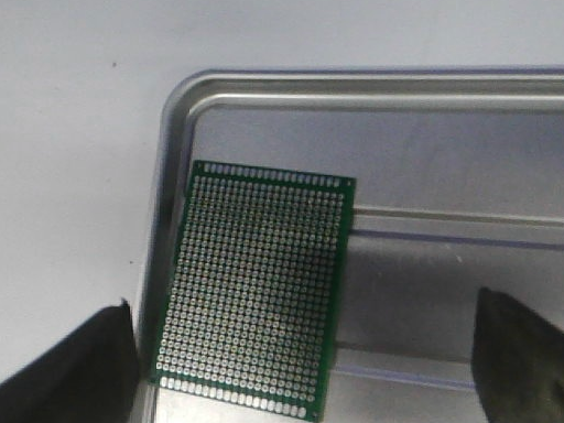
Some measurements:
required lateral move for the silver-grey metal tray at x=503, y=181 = right
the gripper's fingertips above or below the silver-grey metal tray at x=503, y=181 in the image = below
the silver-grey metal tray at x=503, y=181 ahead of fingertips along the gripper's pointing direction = 0.07 m
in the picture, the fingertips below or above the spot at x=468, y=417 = above
